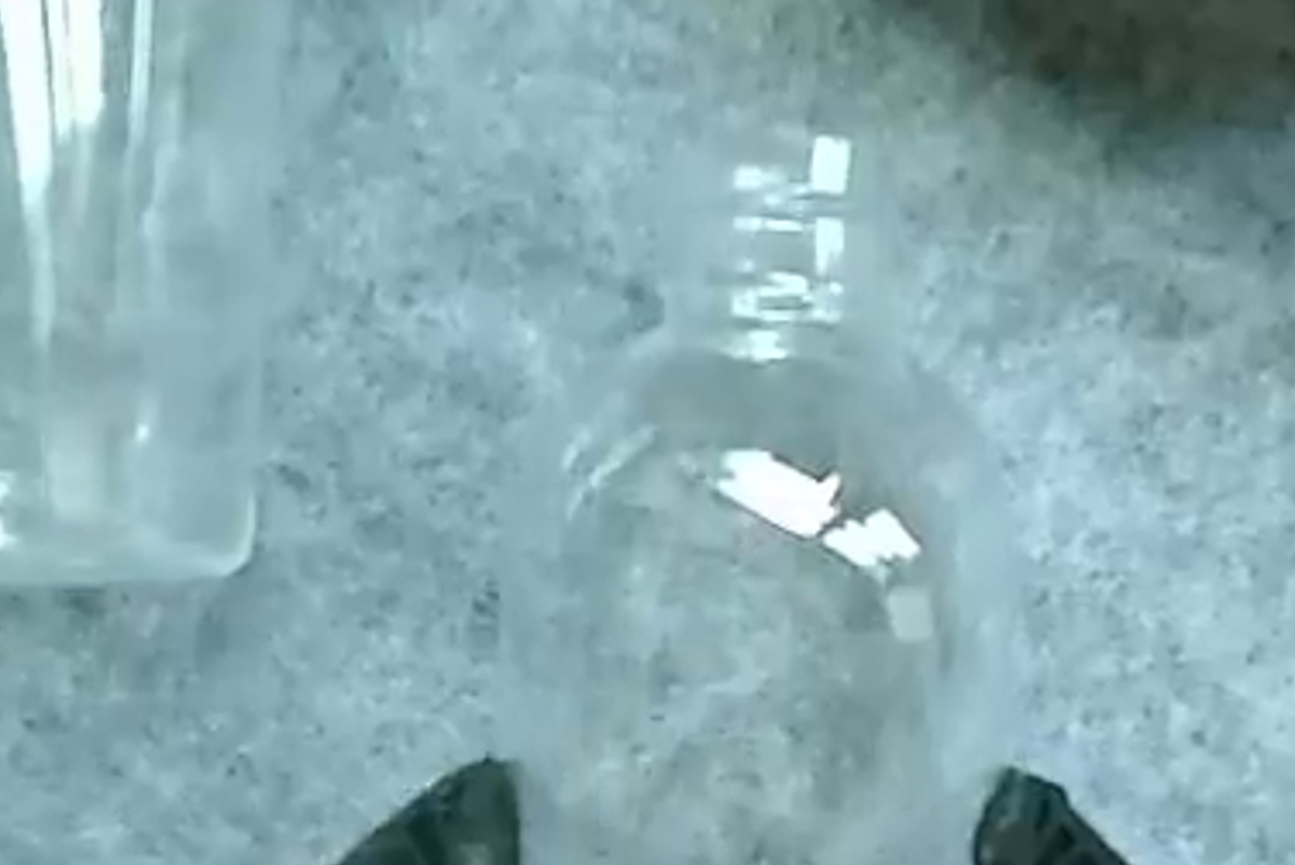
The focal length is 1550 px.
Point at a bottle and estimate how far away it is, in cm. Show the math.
Pixel: (704, 560)
Opposite edges: (511, 741), (992, 762)
Size in pixels = sqrt((992 - 511)**2 + (762 - 741)**2) = 481 px
True size ~ 4.0 cm
Depth = focal length * true size / size in pixels = 1550 * 4.0 / 481 = 12.9 cm
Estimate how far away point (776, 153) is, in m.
0.125
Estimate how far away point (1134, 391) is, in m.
0.129
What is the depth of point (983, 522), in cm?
12.7
